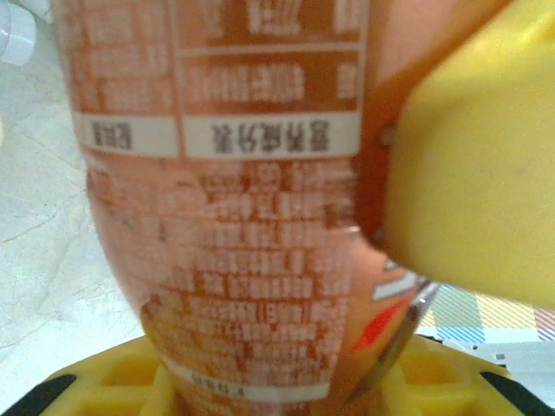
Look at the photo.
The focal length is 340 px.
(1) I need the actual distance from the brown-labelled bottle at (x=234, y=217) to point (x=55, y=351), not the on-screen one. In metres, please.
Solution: Estimated: 0.213 metres.
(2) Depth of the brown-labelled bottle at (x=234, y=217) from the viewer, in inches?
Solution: 1.9 inches from the camera.
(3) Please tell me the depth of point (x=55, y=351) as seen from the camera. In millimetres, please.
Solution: 200 millimetres.
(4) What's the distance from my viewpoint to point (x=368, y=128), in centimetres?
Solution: 4.3 centimetres from the camera.
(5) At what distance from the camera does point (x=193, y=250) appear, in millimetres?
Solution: Around 50 millimetres.
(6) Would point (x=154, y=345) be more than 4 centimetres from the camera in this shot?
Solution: yes
